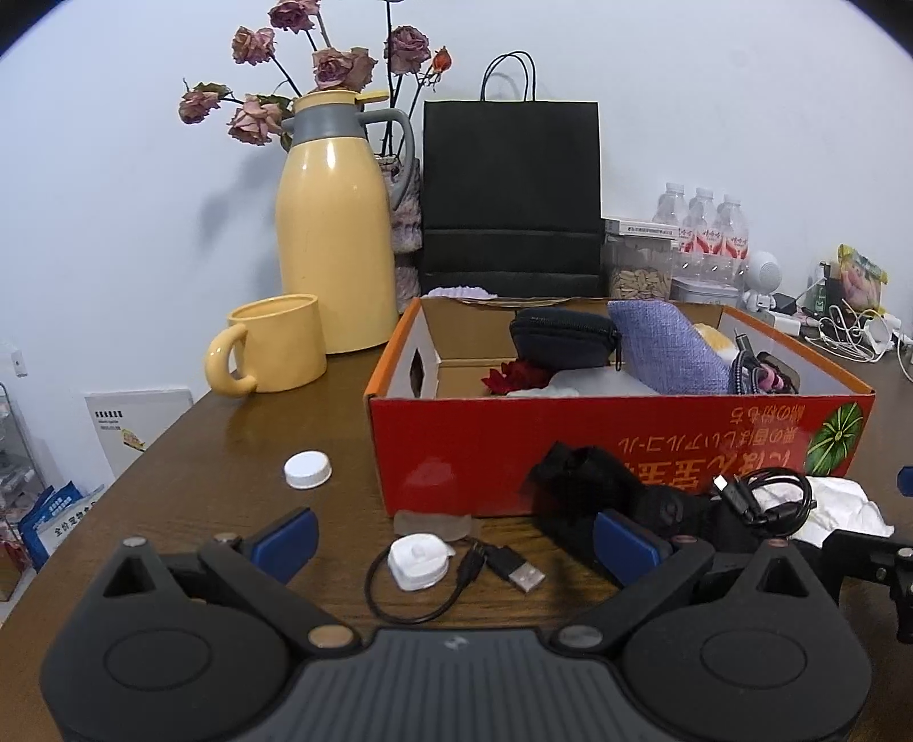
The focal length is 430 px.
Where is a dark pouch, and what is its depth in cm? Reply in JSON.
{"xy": [562, 337], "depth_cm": 25.4}
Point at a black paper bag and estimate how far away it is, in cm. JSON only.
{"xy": [511, 194], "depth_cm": 53.7}
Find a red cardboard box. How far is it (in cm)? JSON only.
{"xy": [485, 451], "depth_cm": 19.7}
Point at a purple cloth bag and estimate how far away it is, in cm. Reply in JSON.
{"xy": [674, 349], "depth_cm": 23.8}
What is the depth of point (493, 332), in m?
0.402
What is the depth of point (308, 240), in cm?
41.1
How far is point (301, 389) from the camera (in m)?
0.386
